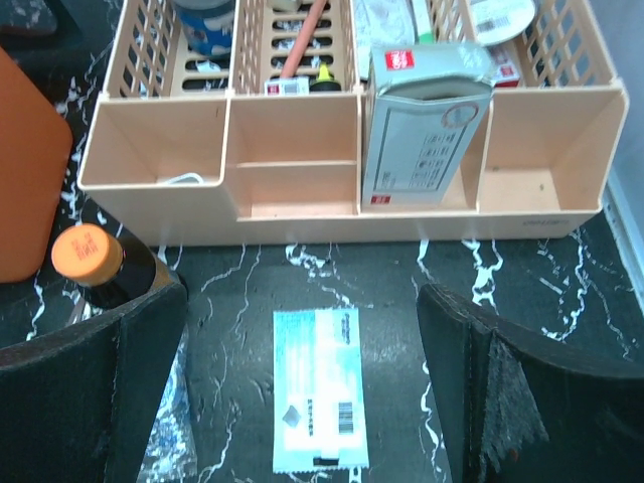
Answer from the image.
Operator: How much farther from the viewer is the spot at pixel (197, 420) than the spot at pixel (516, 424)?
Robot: 17.8 cm.
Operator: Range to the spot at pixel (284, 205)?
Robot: Maybe 30.2 cm.
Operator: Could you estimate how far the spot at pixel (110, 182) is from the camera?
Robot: The camera is 25.4 cm from the spot at pixel (110, 182).
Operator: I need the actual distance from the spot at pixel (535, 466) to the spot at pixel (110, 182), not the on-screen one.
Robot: approx 26.6 cm
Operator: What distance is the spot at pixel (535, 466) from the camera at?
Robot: 7.5 cm from the camera.
